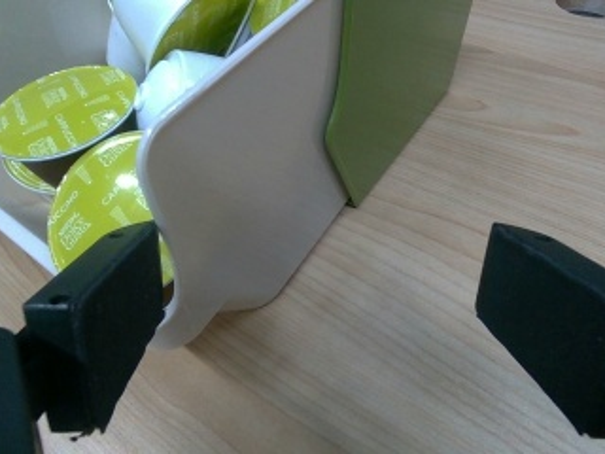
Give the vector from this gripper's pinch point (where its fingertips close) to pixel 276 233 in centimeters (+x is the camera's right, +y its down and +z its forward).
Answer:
(-1.2, -0.4, 3.7)

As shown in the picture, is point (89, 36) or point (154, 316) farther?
point (89, 36)

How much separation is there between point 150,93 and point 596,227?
202 mm

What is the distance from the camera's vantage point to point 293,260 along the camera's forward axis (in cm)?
17.7

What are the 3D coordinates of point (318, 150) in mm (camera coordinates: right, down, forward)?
(6, -27, 148)

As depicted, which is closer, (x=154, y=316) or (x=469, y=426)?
(x=154, y=316)

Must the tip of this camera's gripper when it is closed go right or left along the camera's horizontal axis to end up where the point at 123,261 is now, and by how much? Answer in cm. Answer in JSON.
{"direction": "left", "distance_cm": 3.3}

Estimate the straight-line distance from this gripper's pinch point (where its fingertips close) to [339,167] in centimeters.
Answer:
6.0

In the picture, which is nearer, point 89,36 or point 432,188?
point 89,36

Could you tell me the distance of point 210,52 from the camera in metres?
0.15

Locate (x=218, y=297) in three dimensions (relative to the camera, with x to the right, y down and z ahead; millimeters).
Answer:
(-26, 22, 127)

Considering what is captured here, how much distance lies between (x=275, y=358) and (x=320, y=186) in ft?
0.23

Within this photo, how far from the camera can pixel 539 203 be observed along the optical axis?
20.8cm

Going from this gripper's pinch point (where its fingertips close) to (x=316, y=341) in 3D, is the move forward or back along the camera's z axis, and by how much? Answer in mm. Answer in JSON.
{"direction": "forward", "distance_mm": 55}

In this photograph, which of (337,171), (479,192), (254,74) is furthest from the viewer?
(479,192)

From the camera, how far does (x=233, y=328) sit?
0.566 feet

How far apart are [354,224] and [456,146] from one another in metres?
0.08

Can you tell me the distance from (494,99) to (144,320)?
25.5 centimetres

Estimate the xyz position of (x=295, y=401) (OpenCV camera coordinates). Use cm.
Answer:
(-0.3, 6.5, 15.4)

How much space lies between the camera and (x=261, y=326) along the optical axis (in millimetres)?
173

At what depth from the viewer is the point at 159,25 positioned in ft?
0.43

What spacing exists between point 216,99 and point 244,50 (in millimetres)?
13

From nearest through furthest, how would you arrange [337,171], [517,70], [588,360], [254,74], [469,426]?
[588,360]
[254,74]
[469,426]
[337,171]
[517,70]

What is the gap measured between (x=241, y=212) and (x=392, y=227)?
10.2 cm

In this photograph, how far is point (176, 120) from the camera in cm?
8.3

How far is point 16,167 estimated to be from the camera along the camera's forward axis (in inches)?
6.09

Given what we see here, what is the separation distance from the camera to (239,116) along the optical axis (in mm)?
100
